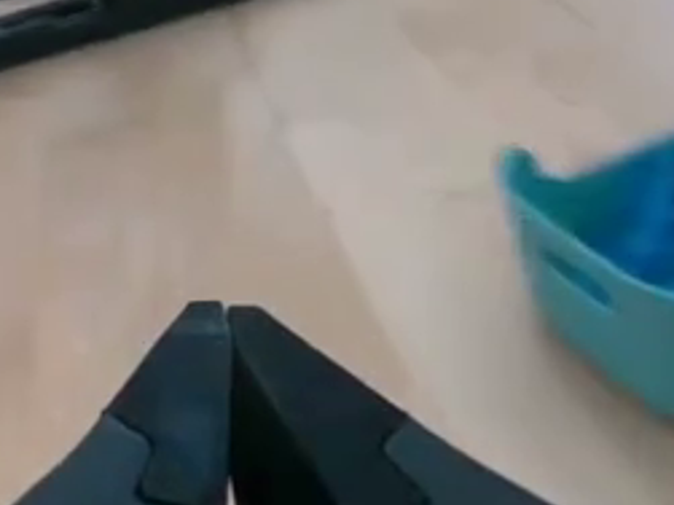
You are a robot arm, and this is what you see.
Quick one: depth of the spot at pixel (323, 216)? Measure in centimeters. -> 40.7 centimeters
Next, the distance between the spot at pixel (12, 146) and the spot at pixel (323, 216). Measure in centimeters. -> 23.1 centimeters
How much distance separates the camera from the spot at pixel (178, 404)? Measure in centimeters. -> 7.6 centimeters
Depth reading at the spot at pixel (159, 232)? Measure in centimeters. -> 41.7 centimeters
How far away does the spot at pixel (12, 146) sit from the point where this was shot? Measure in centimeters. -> 51.9 centimeters
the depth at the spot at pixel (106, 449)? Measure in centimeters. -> 6.6 centimeters
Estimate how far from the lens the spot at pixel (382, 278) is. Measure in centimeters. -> 36.7 centimeters
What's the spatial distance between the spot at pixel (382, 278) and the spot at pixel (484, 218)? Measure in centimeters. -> 5.4 centimeters
